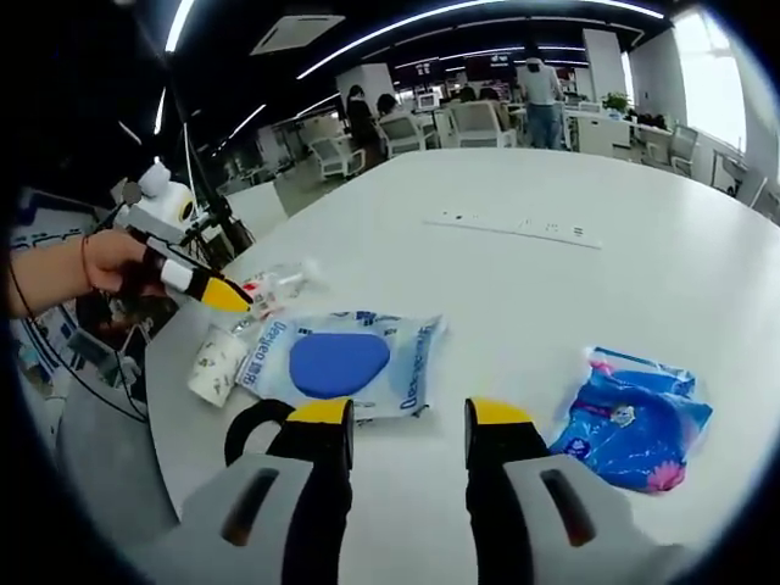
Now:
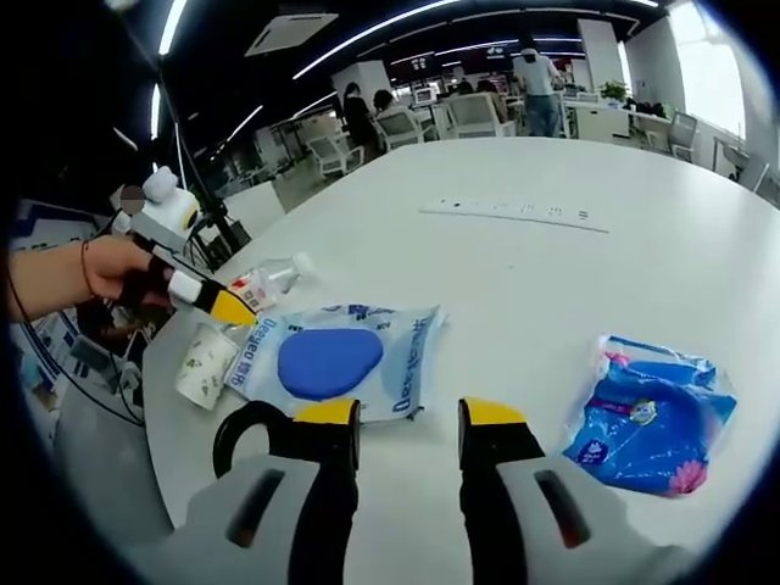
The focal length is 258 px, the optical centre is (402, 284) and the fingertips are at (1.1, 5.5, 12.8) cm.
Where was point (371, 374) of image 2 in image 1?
[378, 376]
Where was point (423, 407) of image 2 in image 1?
[428, 406]
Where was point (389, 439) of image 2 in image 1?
[395, 435]
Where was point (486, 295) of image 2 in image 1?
[485, 306]
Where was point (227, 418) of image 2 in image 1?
[238, 415]
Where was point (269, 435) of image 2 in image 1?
[278, 432]
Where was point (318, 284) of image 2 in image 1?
[326, 290]
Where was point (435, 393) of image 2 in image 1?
[438, 394]
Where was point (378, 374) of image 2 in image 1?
[385, 376]
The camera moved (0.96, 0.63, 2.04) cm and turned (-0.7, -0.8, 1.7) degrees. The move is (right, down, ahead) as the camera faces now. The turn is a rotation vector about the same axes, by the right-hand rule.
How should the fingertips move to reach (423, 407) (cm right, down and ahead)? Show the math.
Match in image 1: (428, 406)
Lens distortion: too large to triangulate
Depth ≈ 13.5 cm
Right of the camera ≈ 1.2 cm
Down from the camera ≈ 7.0 cm
From the fingertips = (right, down, depth) − fingertips = (1.2, 7.0, 13.5) − (1.1, 5.5, 12.8) = (0.1, 1.5, 0.7) cm
Between the fingers? maybe
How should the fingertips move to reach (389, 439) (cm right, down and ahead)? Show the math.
Match in image 1: (395, 435)
Lens distortion: too large to triangulate
Depth ≈ 15.3 cm
Right of the camera ≈ -0.9 cm
Down from the camera ≈ 10.6 cm
From the fingertips = (right, down, depth) − fingertips = (-0.9, 10.6, 15.3) − (1.1, 5.5, 12.8) = (-2.0, 5.1, 2.5) cm
Between the fingers? no
